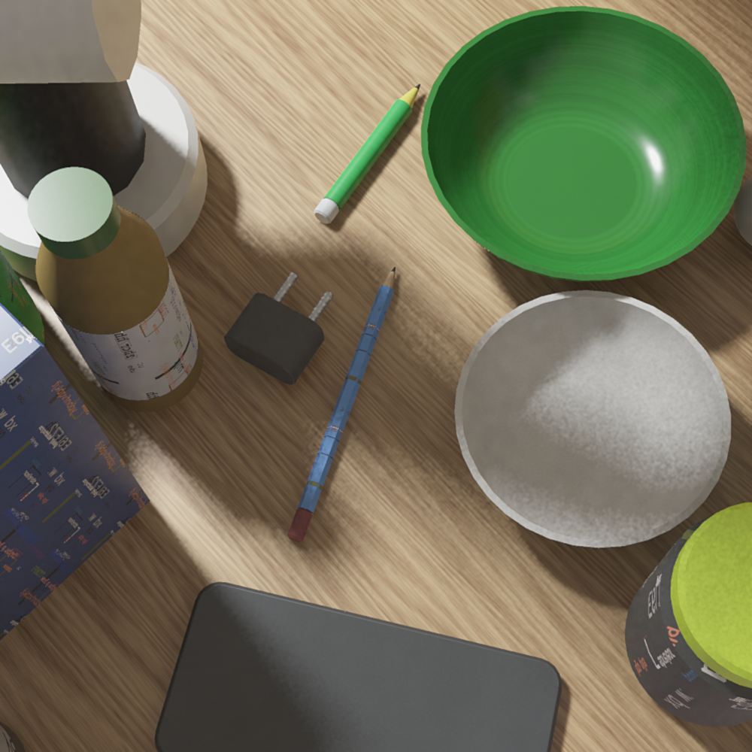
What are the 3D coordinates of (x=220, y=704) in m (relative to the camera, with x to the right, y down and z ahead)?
(-0.062, 0.132, 0.485)

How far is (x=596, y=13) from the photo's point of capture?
1.870 feet

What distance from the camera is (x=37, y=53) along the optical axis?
1.394 feet

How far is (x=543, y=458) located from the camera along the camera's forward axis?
0.526 metres

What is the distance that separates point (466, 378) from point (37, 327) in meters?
0.195

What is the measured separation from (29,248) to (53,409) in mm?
157

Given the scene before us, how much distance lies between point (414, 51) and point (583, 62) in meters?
0.087

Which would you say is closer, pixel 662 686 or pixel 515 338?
pixel 662 686

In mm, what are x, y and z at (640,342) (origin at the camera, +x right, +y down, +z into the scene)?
(116, -15, 530)

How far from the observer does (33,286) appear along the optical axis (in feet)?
1.868

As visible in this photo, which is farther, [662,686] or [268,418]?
[268,418]

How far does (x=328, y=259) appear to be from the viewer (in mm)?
571

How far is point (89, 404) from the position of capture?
0.546m

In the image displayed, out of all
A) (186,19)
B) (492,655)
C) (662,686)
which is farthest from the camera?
(186,19)

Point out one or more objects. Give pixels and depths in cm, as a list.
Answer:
- pen [365,157]: 58.1 cm
- bowl [592,419]: 53.2 cm

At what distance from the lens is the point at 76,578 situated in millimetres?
515

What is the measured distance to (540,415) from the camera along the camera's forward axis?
53.3cm

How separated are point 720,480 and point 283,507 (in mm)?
191
